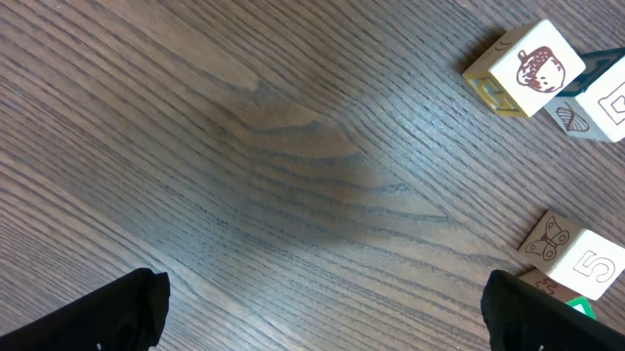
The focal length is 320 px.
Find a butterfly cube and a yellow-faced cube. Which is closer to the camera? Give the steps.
Butterfly cube: pixel (578, 257), depth ≈ 15.9 cm
Yellow-faced cube: pixel (530, 64), depth ≈ 13.8 cm
Depths: 13.8 < 15.9
Closer: yellow-faced cube
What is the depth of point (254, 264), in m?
0.197
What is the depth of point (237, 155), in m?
0.182
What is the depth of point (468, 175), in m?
0.181
